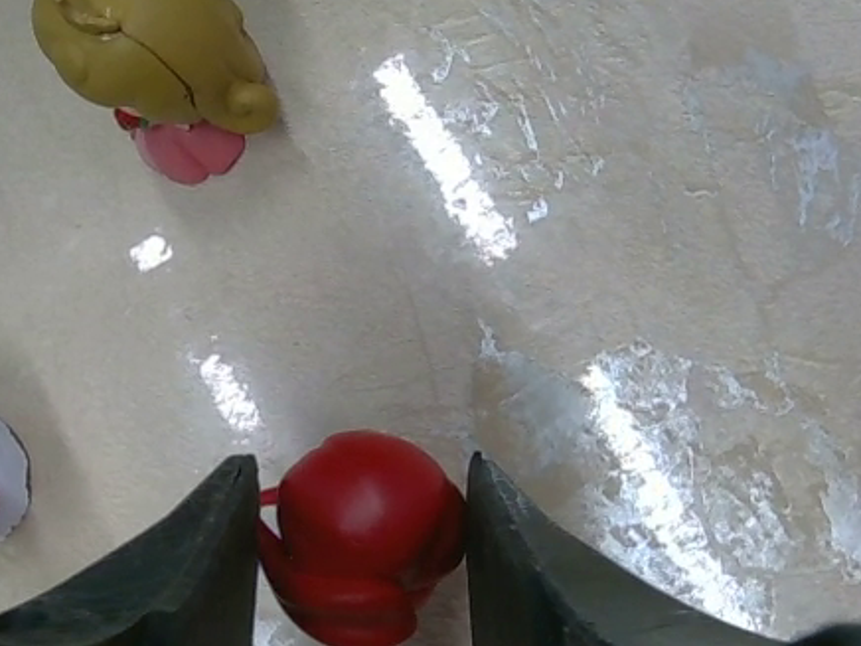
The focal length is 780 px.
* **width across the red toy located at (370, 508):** 0.035 metres
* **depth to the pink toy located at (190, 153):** 0.179 metres
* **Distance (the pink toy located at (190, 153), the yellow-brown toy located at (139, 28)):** 0.042 metres
